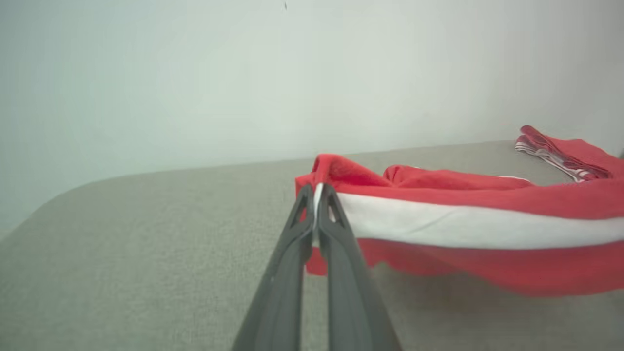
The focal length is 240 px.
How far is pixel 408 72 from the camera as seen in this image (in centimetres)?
55.9

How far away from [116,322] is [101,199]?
23.0 cm

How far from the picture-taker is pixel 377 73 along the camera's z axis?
54.6cm

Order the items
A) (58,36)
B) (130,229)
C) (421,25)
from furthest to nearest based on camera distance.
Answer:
(421,25) → (58,36) → (130,229)

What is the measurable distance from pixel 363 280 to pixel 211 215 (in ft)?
0.903

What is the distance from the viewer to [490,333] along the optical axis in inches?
7.59

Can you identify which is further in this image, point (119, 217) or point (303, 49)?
point (303, 49)

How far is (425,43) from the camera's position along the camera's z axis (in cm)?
53.2

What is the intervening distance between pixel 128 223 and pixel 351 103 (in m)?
0.495

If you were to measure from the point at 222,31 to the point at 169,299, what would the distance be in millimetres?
462

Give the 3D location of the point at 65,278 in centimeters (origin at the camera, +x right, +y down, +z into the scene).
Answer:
(-25.1, 9.5, 22.6)

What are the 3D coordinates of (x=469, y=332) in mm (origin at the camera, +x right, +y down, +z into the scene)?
(133, 125, 193)

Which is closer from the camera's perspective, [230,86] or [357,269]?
[357,269]

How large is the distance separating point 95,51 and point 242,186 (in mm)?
391

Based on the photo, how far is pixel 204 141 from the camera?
1.776ft

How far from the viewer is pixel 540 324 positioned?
0.649 feet

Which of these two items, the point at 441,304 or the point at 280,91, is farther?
the point at 280,91

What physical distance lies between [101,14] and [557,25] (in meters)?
1.038

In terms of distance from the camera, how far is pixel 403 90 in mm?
582

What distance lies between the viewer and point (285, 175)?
15.00 inches

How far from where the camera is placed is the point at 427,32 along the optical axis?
52.1 cm

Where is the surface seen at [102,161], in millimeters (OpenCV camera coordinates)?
(-471, -54, 512)

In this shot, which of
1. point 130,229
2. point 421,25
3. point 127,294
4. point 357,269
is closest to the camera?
point 357,269
